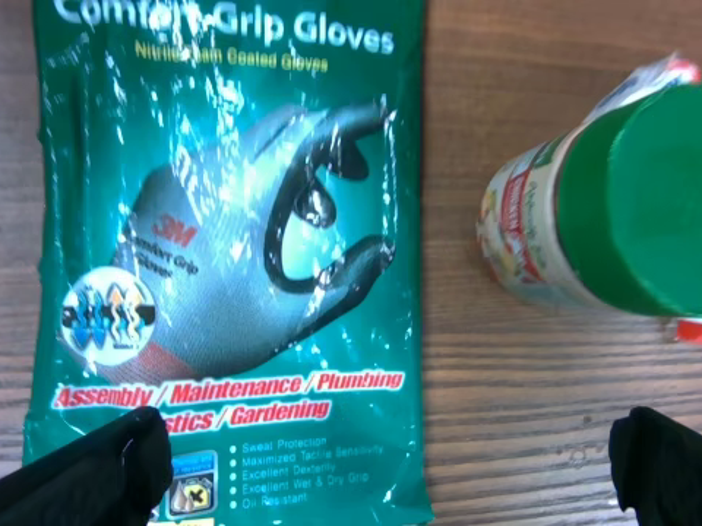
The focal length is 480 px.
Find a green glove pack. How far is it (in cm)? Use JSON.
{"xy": [231, 117], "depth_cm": 16.5}
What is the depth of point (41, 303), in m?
0.15
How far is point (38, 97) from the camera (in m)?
0.17
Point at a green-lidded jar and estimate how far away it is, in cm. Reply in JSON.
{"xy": [638, 218], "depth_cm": 12.6}
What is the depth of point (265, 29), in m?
0.17
